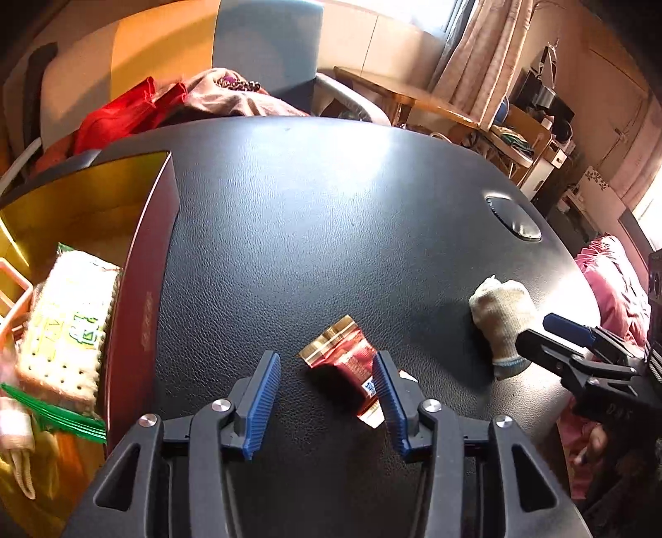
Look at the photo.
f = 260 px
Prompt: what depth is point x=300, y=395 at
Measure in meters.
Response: 0.136 meters

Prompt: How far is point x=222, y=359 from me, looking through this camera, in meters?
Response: 0.138 meters

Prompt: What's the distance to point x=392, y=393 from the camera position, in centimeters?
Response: 8.6 centimeters

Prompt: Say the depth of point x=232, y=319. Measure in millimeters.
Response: 153 millimeters

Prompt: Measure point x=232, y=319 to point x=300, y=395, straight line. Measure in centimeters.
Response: 6.3 centimeters

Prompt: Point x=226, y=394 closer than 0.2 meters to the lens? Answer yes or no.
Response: yes

